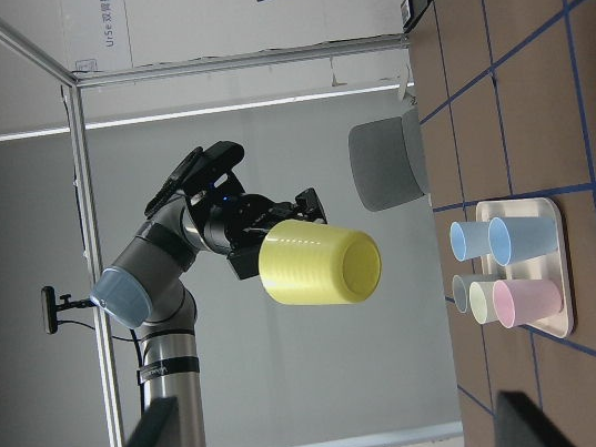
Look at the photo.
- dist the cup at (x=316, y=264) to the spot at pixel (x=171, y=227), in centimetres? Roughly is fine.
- About 24 centimetres, straight-line.
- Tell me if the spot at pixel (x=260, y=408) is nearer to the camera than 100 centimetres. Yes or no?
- no
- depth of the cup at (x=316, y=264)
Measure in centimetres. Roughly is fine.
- About 50 centimetres from the camera.
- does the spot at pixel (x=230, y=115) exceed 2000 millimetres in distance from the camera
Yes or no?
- yes
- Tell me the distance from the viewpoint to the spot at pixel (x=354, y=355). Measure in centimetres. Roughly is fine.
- The camera is 259 centimetres from the spot at pixel (x=354, y=355).
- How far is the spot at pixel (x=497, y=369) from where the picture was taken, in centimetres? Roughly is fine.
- I'd estimate 110 centimetres.
